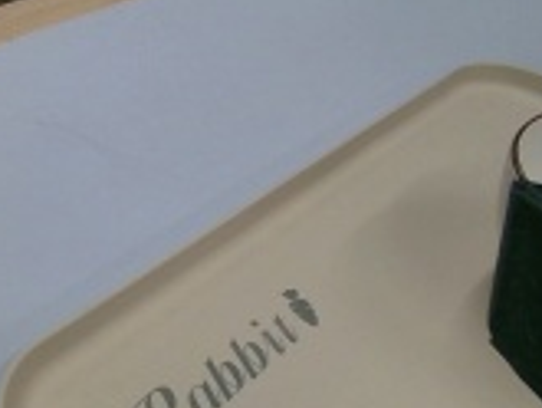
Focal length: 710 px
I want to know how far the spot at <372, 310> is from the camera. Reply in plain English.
Looks like 28.8 cm.
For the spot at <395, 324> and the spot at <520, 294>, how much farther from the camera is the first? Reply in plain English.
18.7 cm more distance.
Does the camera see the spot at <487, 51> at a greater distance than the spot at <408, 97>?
yes
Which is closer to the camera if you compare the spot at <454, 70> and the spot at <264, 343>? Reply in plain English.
Should be the spot at <264, 343>.
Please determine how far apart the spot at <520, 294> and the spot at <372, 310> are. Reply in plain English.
Looks like 19.3 cm.
